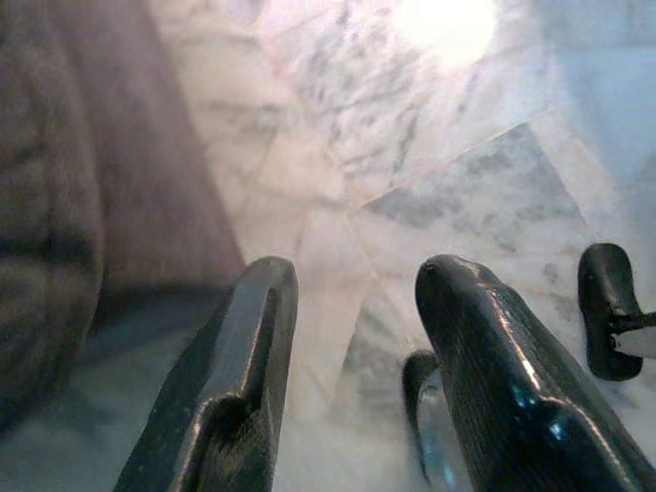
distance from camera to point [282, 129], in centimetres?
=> roughly 67.6 centimetres
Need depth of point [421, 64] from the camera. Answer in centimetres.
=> roughly 66.4 centimetres
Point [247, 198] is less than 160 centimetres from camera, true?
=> yes
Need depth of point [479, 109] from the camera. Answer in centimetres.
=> roughly 65.0 centimetres
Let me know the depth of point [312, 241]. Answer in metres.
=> roughly 0.656 metres
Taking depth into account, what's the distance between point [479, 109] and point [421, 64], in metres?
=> roughly 0.117 metres
